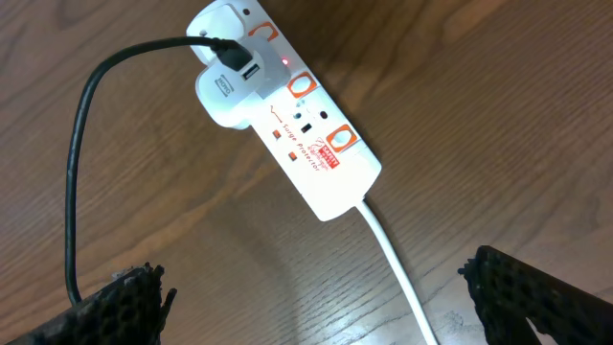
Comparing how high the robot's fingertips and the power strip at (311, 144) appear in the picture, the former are lower.
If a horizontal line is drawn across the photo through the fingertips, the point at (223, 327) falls below it.
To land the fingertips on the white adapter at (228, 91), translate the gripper 5.5 cm left, 3.0 cm up and 15.6 cm forward.
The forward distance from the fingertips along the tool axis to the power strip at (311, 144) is 16.3 cm.
